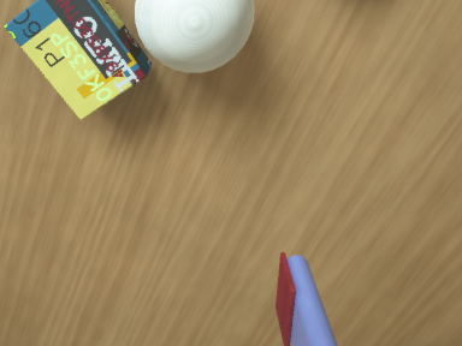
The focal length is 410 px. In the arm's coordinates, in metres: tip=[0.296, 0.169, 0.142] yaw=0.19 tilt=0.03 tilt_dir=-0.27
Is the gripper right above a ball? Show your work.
Ball: at (194, 11)
Spot straight below the gripper: (152, 128)
Offset right in the picture ≈ 0.024 m
Offset up in the picture ≈ 0.076 m
Picture right, in the arm's axes = (cos(yaw), sin(yaw)) = (cos(0.19), sin(0.19)) = (0.982, 0.189)
Picture up, in the arm's axes = (-sin(yaw), cos(yaw)) = (-0.189, 0.982)
Move = offset right × picture right + offset up × picture up = 0.024 × (0.982, 0.189) + 0.076 × (-0.189, 0.982) = (0.009, 0.079) m
Goal = tip + move = (0.296, 0.169) + (0.009, 0.079) = (0.305, 0.248) m
Distance to move = √(0.009² + 0.079²) = 0.080 m
Lined up (within 0.02 m)? 0.080 ≥ 0.02, so no
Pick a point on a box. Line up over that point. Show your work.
Box: at (80, 45)
Spot straight below the gripper: (152, 128)
Offset right in the picture ≈ -0.032 m
Offset up in the picture ≈ 0.057 m
Picture right, in the arm's axes = (cos(yaw), sin(yaw)) = (cos(0.19), sin(0.19)) = (0.982, 0.189)
Picture up, in the arm's axes = (-sin(yaw), cos(yaw)) = (-0.189, 0.982)
Move = offset right × picture right + offset up × picture up = -0.032 × (0.982, 0.189) + 0.057 × (-0.189, 0.982) = (-0.042, 0.050) m
Goal = tip + move = (0.296, 0.169) + (-0.042, 0.050) = (0.254, 0.219) m
Distance to move = √((-0.042)² + 0.050²) = 0.065 m
Lined up to begin with (within 0.02 m)? 0.065 ≥ 0.02, so no
